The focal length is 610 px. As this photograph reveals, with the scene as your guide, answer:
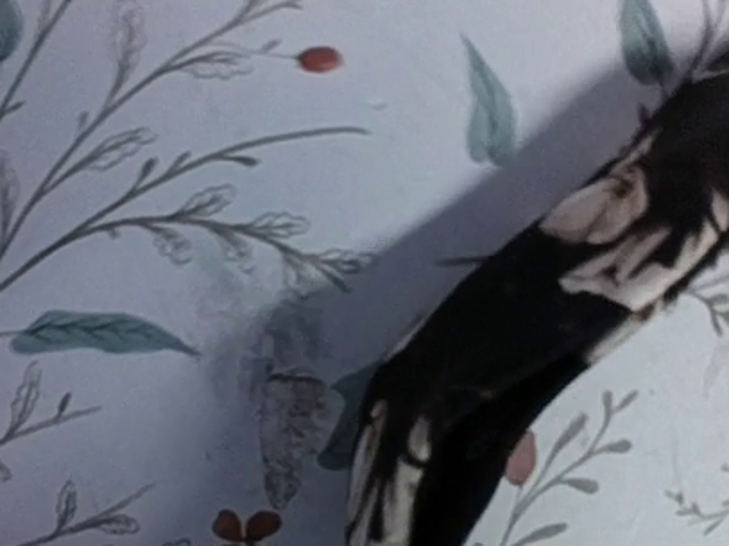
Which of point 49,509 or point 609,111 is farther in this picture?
point 609,111

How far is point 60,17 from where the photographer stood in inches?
4.06

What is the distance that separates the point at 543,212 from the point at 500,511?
0.059 metres

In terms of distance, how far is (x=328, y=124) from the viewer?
0.110m

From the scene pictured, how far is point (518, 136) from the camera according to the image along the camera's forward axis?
0.376 ft

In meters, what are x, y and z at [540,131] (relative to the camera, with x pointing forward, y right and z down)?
(0.116, 0.035, -0.028)

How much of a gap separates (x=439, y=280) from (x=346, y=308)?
0.059 feet

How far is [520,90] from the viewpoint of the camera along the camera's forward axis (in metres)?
0.115

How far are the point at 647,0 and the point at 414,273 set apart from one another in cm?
8.6

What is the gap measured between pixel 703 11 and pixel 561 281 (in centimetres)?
8.6

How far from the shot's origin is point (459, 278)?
0.111 meters

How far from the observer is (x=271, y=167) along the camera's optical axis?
0.108m

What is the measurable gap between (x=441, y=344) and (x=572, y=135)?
0.170 ft

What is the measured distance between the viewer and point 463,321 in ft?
0.338

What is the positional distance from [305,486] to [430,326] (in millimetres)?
37

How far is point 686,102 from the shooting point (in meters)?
0.117

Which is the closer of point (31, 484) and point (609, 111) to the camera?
point (31, 484)

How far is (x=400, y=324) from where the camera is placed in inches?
4.31

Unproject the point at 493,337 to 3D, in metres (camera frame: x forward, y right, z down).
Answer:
(0.098, 0.021, 0.011)

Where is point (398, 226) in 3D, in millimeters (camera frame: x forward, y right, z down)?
(110, 6, -8)
